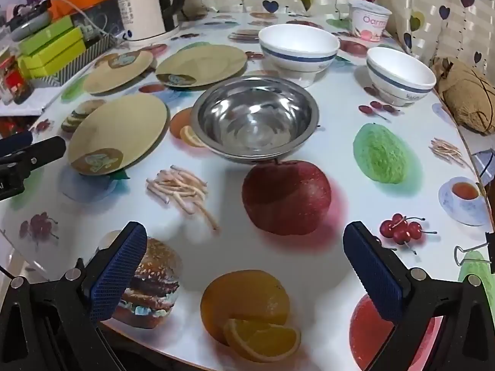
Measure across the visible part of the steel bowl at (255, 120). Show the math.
True span ~ 12.7 cm
Edge pixels: (190, 119), (318, 119)
Apparent span = 318 - 190 = 128 px
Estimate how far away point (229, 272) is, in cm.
16.7
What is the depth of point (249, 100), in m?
0.273
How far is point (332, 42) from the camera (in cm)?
28.6
